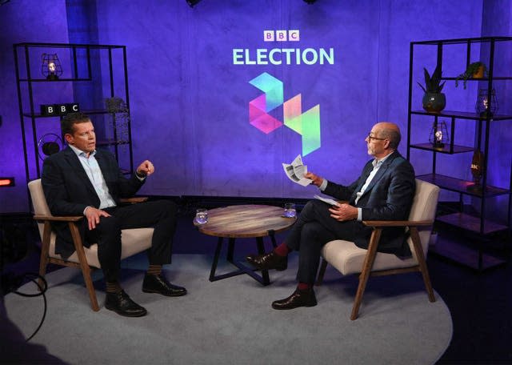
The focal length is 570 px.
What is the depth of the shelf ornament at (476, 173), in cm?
444.5
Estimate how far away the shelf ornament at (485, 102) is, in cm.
441.0
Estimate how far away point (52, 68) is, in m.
5.711
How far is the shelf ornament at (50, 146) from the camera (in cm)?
581.6
